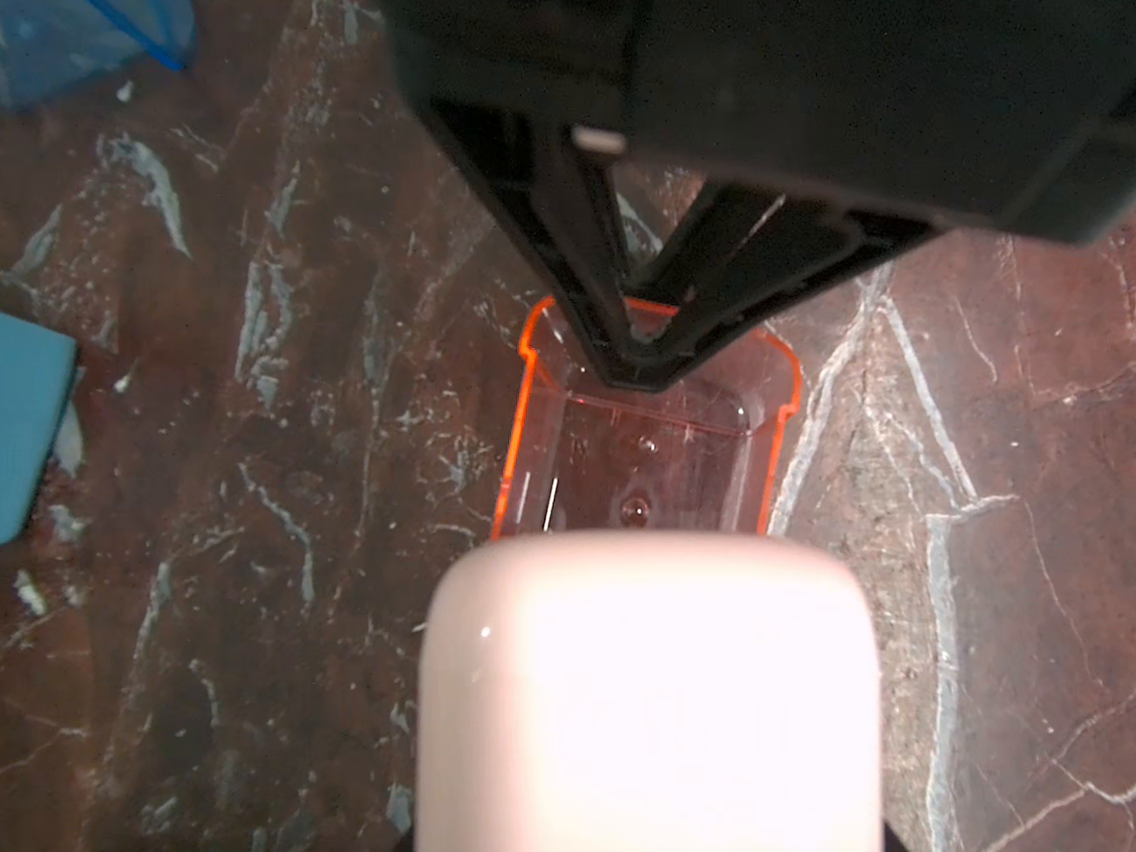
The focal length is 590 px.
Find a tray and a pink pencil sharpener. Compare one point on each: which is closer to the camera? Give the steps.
Tray: at (642, 453), depth ≈ 14.6 cm
Pink pencil sharpener: at (647, 763), depth ≈ 6.1 cm
Comparison: 6.1 < 14.6
Closer to the camera: pink pencil sharpener
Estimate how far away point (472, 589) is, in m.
0.067
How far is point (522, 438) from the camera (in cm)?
14.6
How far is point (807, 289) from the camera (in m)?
0.090
